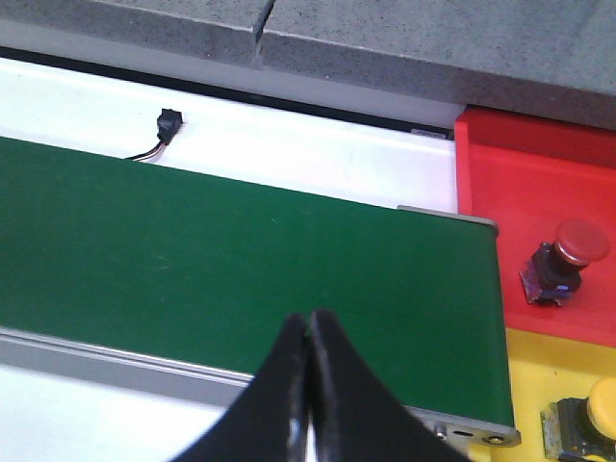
If we cropped this photo down to only its right half, would the yellow button located at (602, 398) still be in it?
=> yes
Should someone push the yellow button located at (602, 398) rightward, as the camera sees it, to bring it within the gripper's reach?
=> no
